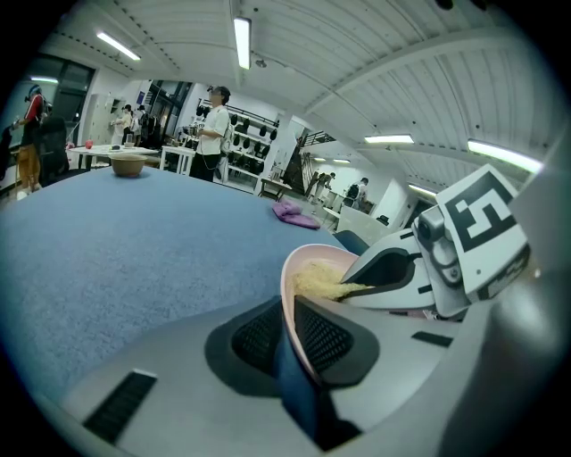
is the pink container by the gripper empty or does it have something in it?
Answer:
it has something in it
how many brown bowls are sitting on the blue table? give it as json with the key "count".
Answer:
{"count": 1}
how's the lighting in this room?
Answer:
it's lit by bright strip lights on the ceiling, with the corners of the picture going black.
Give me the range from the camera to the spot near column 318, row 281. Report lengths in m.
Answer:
0.149 meters
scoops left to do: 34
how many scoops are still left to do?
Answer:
there are 34 scoops left to do.
